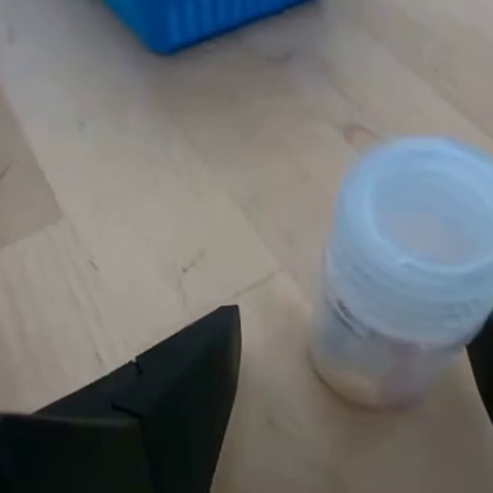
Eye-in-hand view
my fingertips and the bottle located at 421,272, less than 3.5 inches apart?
Yes.
